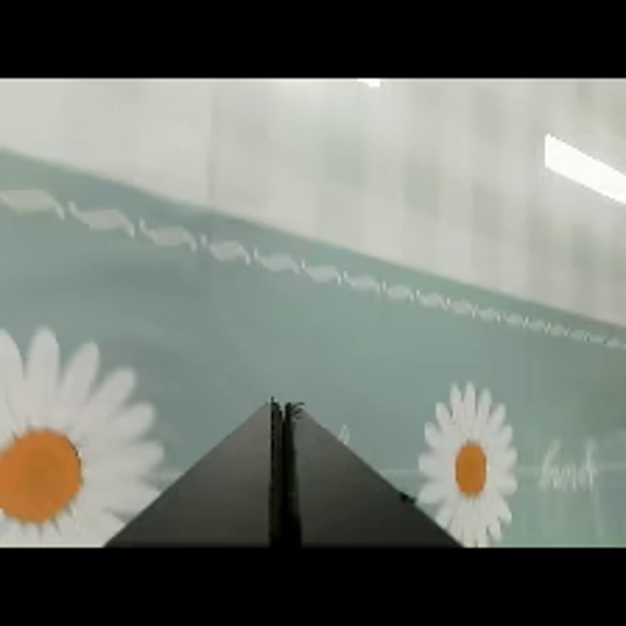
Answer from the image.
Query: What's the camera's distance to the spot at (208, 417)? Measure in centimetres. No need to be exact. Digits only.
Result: 35
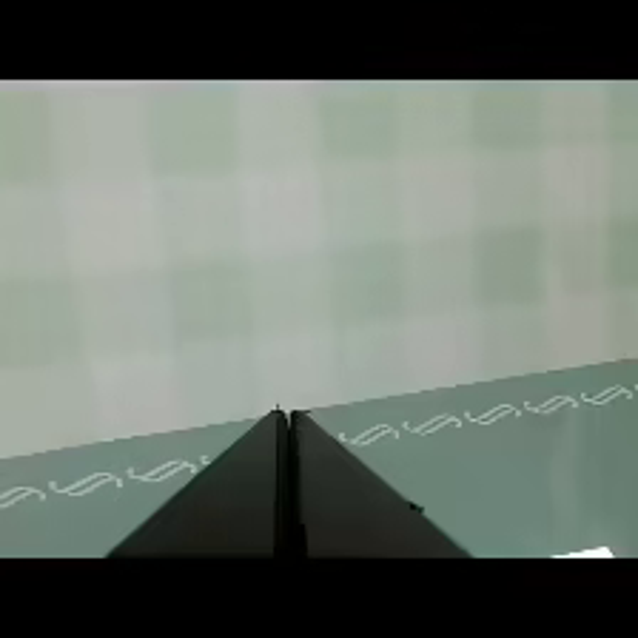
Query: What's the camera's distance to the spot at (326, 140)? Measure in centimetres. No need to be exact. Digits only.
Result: 33
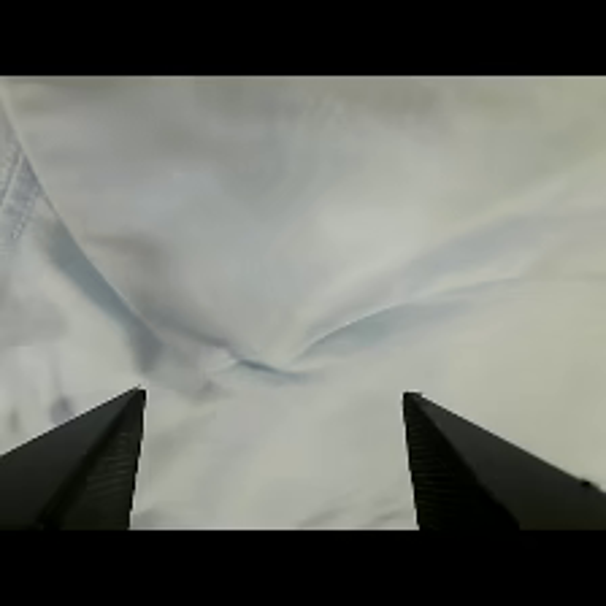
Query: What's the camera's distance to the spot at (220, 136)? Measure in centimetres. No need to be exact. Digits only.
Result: 18
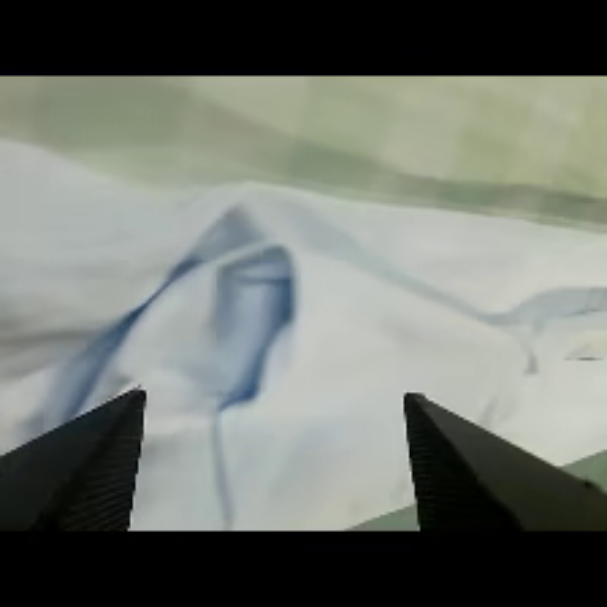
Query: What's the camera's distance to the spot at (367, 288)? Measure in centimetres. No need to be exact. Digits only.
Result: 27
